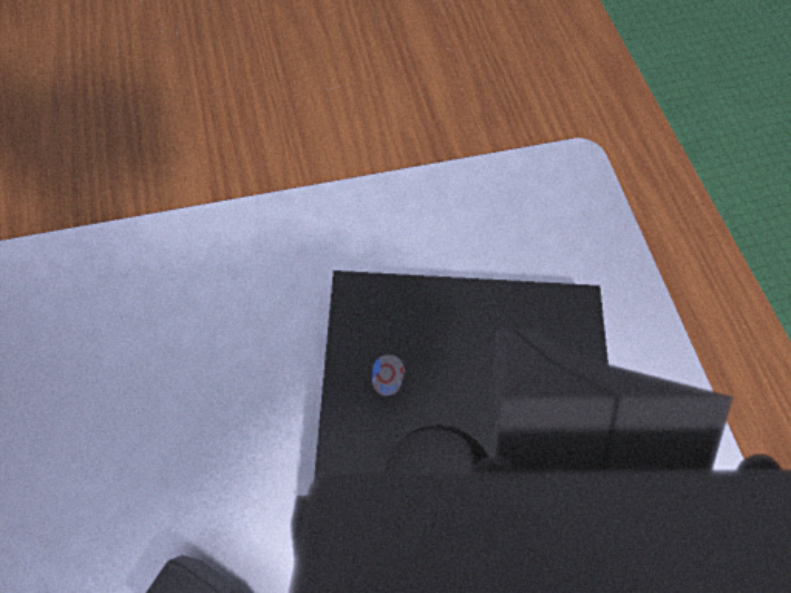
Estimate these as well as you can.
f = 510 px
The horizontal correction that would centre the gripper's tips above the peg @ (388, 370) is 0.03m.
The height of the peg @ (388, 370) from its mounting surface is 0.02m.
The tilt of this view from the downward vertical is 20 degrees.
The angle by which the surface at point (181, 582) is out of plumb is 88 degrees.
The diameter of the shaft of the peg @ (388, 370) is 0.01m.
